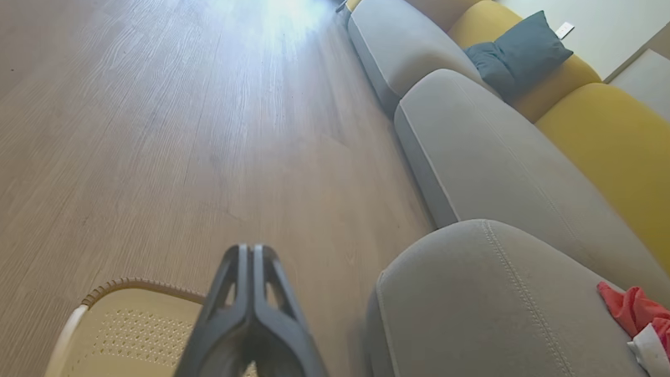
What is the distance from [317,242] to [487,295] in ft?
1.44

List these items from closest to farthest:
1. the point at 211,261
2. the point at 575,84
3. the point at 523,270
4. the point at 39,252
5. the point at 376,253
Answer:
the point at 39,252, the point at 523,270, the point at 211,261, the point at 376,253, the point at 575,84

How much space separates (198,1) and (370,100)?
86.1cm

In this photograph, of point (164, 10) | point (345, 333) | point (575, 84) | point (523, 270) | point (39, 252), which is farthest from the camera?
point (575, 84)

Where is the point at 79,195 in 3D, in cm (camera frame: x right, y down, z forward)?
(-42.4, 1.0, 62.2)

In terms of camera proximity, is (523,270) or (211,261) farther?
(211,261)

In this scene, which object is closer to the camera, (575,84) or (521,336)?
(521,336)

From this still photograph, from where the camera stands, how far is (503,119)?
145.3cm

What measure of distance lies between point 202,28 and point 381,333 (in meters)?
1.20

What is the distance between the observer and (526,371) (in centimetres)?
50.4

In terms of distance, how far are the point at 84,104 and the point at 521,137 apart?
122.5 centimetres

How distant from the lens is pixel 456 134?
1438 mm

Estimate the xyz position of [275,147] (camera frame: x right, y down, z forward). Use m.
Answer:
(-0.166, -0.114, 1.133)

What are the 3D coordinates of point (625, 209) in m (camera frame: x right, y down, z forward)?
(0.898, 0.068, 1.424)

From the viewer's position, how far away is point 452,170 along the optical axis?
1.37 m

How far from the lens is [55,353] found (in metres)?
0.31

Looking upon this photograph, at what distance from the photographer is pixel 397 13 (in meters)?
2.20

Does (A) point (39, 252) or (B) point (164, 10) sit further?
(B) point (164, 10)

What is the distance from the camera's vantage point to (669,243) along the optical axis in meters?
1.28

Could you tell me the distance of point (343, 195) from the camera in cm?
118.4

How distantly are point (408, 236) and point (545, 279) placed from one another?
25.31 inches

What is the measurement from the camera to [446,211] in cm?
133.5

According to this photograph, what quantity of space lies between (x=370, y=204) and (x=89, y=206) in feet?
2.64
